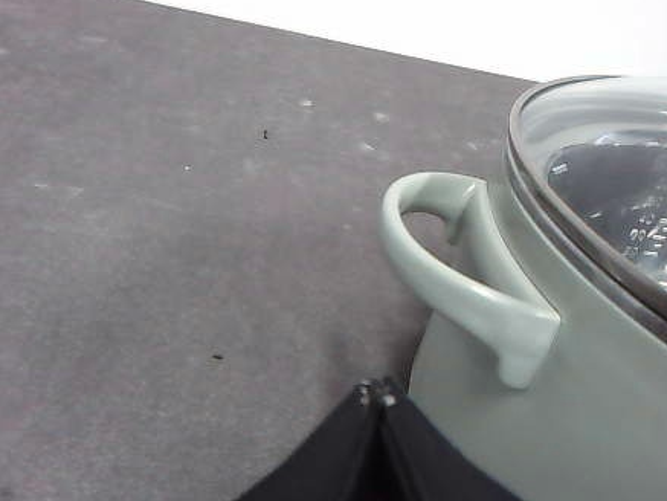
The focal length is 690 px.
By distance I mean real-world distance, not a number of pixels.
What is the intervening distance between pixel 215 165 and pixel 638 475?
1.152 feet

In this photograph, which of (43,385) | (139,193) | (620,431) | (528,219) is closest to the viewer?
(620,431)

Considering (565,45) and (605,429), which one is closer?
(605,429)

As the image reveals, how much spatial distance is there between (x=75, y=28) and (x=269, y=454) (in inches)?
18.94

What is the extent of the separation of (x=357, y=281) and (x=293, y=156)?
147 millimetres

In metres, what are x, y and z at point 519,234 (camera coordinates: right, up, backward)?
(0.052, 0.004, -0.189)

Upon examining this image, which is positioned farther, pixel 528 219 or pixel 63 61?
pixel 63 61

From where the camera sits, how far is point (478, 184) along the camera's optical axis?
0.22 metres

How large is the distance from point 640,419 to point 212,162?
0.35 m

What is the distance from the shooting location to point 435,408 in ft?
0.76

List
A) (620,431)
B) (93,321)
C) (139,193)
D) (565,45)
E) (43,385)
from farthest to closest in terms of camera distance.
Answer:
(565,45), (139,193), (93,321), (43,385), (620,431)

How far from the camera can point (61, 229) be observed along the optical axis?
367 millimetres

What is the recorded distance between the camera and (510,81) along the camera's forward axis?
2.464ft

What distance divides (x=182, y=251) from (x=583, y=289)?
248 mm

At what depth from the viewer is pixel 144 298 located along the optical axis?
13.15 inches

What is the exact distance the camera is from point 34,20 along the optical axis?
612mm

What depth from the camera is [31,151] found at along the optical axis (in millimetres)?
426

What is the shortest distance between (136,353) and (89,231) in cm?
9.7

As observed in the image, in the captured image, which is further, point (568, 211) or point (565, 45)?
point (565, 45)

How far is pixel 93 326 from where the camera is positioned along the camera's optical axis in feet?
1.03

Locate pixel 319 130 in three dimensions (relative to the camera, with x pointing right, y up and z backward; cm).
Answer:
(-1.0, 9.3, -54.2)

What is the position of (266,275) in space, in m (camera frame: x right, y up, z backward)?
(-0.035, -0.013, -0.367)

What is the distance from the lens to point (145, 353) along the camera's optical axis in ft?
1.00
